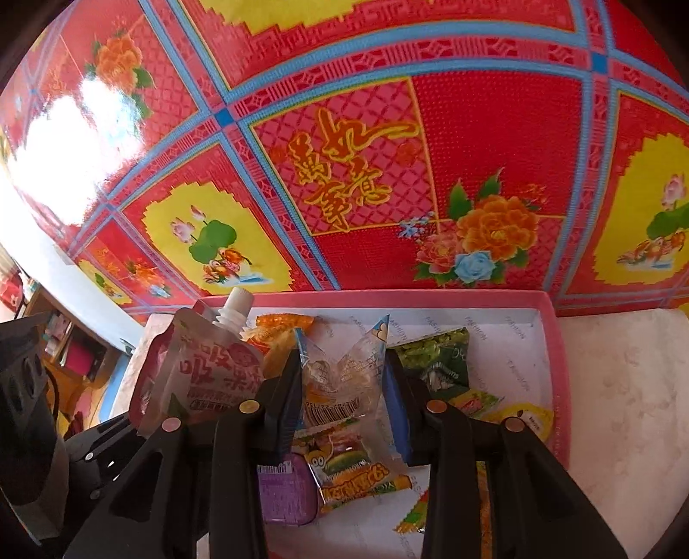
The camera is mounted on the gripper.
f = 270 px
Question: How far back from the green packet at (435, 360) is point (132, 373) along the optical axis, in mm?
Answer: 116 mm

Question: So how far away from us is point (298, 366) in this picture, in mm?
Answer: 103 mm

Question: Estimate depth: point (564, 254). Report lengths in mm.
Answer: 103 mm

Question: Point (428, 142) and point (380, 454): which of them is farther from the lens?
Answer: Point (380, 454)

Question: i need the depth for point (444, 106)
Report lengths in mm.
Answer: 70 mm

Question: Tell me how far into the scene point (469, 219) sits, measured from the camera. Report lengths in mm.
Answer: 107 mm

